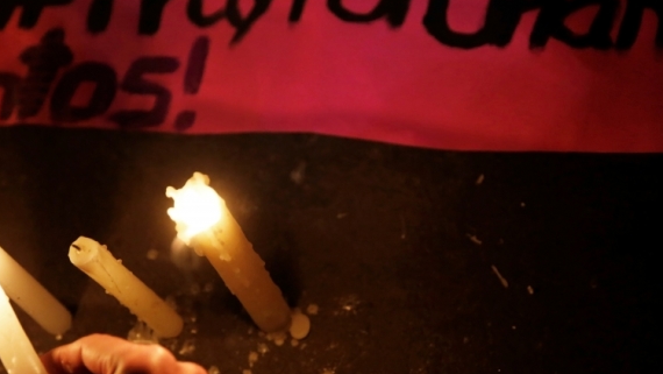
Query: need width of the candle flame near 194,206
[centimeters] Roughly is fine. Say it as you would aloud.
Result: four centimetres
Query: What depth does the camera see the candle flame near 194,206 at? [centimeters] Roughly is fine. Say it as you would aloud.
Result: sixty-six centimetres
